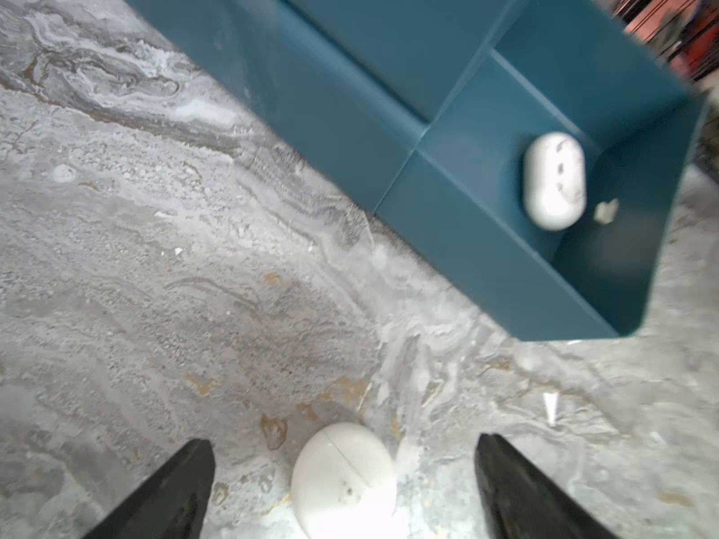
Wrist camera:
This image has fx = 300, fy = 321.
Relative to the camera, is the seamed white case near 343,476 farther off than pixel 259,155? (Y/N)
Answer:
N
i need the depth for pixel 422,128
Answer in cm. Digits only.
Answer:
12.1
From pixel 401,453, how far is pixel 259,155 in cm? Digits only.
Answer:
17.9
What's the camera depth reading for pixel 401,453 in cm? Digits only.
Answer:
16.0
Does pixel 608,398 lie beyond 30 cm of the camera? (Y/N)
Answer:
N
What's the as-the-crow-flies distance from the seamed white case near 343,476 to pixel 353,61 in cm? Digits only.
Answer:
16.3
